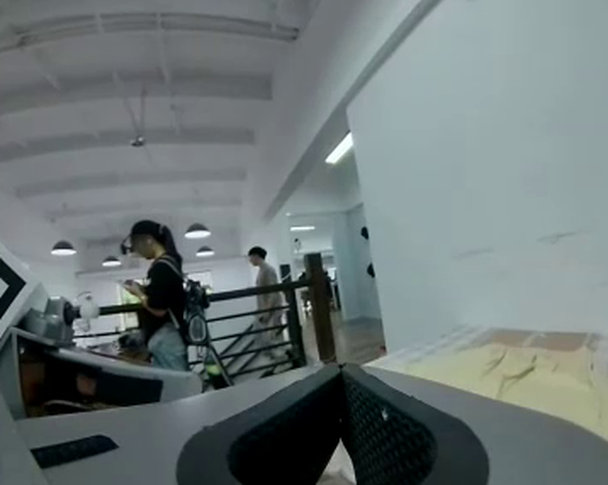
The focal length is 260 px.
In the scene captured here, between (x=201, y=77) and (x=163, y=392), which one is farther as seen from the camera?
(x=201, y=77)

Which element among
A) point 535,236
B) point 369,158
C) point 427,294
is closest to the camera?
point 535,236

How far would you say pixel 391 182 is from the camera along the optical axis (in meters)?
1.24

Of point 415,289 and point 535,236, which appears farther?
point 415,289

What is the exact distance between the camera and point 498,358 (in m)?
0.52

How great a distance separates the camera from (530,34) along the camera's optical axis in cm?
46.8

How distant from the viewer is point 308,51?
6.488ft

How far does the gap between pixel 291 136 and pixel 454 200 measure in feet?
6.62

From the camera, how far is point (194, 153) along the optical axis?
14.597ft

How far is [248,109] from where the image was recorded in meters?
3.67

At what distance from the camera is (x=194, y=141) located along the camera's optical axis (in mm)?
3982

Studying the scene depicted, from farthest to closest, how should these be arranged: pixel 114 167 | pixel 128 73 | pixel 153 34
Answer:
pixel 114 167 > pixel 128 73 > pixel 153 34

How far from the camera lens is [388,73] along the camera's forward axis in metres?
1.16

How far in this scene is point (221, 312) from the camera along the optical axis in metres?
2.78

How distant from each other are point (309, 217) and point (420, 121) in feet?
13.57

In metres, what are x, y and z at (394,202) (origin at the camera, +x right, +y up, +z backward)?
(0.456, 0.203, -1.228)

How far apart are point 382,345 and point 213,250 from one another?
3892 millimetres

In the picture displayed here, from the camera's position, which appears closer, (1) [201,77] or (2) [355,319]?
(1) [201,77]

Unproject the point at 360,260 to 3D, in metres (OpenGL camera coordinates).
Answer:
(1.185, -0.377, -5.246)

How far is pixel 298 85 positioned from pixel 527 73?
214.2cm

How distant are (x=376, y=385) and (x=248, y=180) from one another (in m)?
5.61

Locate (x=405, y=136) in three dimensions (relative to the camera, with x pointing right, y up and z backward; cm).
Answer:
(47.0, 50.9, -110.1)

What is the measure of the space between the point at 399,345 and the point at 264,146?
11.248ft
